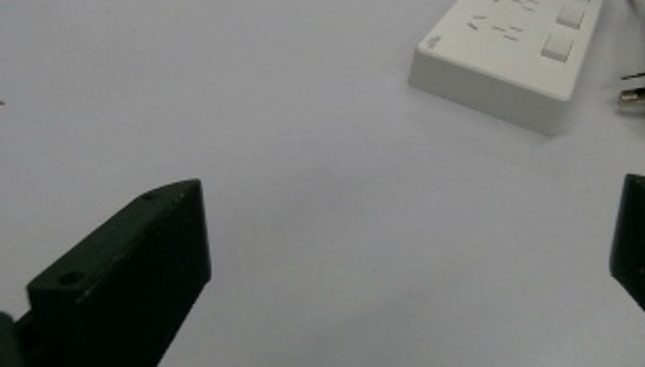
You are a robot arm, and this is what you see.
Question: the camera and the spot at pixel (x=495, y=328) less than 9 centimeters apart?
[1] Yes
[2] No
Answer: [2]

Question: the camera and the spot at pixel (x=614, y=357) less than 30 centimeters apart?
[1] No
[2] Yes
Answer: [2]

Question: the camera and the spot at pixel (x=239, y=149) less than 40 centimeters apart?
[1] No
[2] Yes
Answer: [2]

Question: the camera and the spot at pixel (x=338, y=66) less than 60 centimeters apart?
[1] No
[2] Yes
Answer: [2]

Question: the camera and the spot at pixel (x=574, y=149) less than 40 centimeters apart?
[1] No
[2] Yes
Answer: [2]

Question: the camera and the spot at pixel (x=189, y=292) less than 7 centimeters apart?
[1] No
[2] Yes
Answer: [1]

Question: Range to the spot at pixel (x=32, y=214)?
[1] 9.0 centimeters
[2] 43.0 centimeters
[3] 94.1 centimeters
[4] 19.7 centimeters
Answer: [4]

